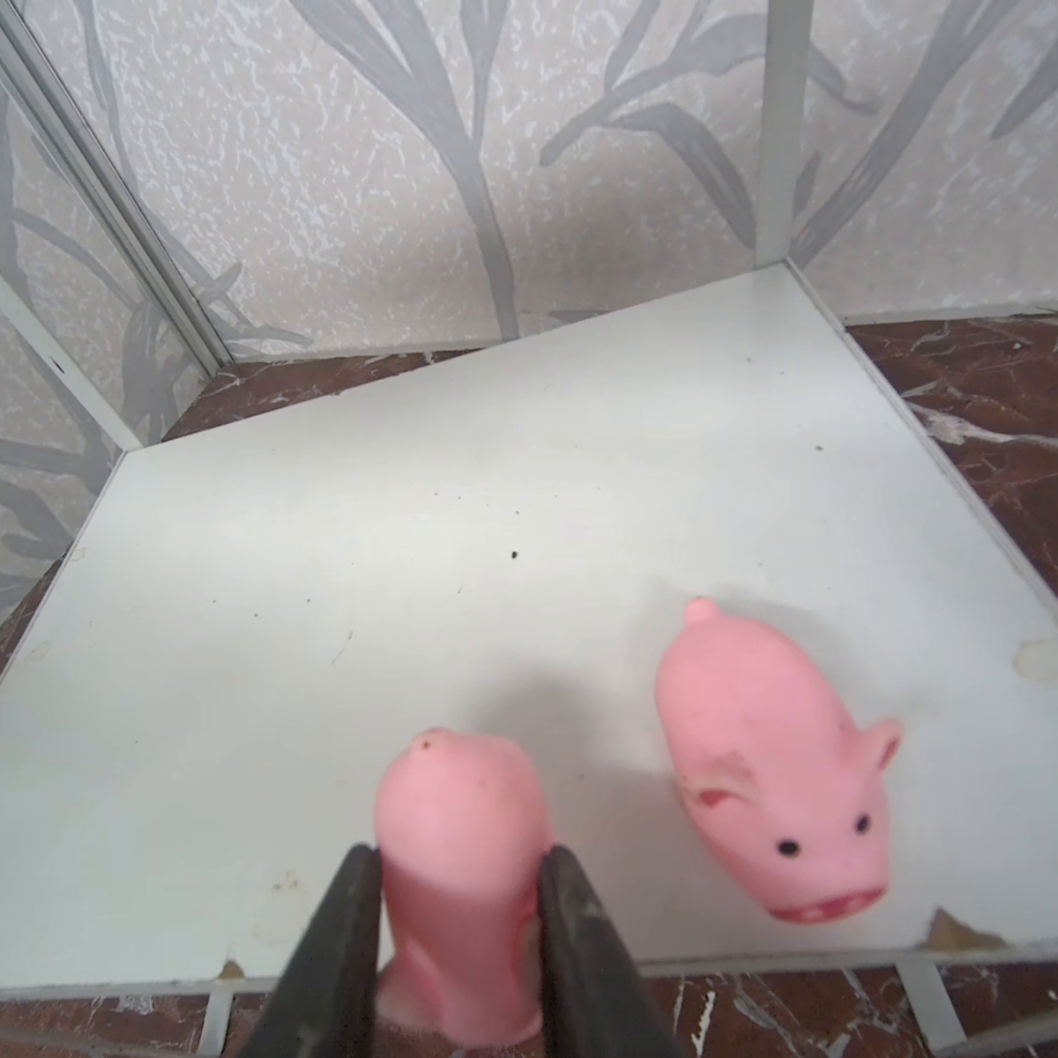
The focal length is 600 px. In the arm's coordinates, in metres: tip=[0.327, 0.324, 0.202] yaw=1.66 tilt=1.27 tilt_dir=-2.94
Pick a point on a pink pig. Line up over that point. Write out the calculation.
Pink pig: at (776, 762)
Going straight down, the gripper lands at: (445, 873)
Gap right in the image ≈ 0.053 m
Gap up in the image ≈ 0.009 m
Image right, in the arm's axes = (cos(yaw), sin(yaw)) = (cos(1.66), sin(1.66)) = (-0.089, 0.996)
Image up, in the arm's axes = (-sin(yaw), cos(yaw)) = (-0.996, -0.089)
Move = gap right * image right + gap up * image up = 0.053 * (-0.089, 0.996) + 0.009 * (-0.996, -0.089) = (-0.014, 0.052) m
Target = tip + move = (0.327, 0.324) + (-0.014, 0.052) = (0.313, 0.376) m
Length of the move = sqrt((-0.014)^2 + 0.052^2) = 0.054 m
Already lined up (within 0.02 m)? 0.054 >= 0.02, so no
